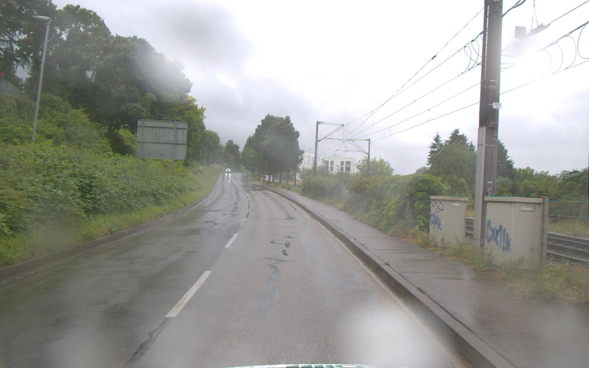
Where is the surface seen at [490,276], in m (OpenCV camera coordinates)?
(3.06, 1.45, 7.91)

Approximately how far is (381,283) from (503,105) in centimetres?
420

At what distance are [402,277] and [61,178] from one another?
900 centimetres

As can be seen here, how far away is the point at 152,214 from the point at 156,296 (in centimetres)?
1113

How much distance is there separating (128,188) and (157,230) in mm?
1885

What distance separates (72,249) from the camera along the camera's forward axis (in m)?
10.2

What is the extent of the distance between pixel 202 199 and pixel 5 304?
2554 cm

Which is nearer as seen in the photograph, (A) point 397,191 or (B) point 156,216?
(A) point 397,191

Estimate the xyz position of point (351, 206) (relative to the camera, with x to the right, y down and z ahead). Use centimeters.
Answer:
(249, 116, 2351)

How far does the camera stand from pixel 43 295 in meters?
10.8

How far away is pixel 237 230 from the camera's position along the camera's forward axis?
50.4 ft

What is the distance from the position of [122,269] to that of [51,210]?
360cm

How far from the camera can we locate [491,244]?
8324mm

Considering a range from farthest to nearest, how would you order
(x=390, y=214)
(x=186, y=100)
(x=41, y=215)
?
(x=186, y=100), (x=390, y=214), (x=41, y=215)

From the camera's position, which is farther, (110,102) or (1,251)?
(110,102)

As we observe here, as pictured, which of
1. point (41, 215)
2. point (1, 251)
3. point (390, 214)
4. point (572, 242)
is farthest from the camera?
point (390, 214)

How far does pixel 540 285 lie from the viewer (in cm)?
636

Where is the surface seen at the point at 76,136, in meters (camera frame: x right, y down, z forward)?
(-14.70, -2.79, 32.61)

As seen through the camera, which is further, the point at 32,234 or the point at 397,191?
the point at 397,191

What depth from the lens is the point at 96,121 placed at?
4288cm

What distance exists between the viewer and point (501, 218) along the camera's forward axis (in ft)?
26.4

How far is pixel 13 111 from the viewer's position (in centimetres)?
2767

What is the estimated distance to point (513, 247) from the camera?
759 cm
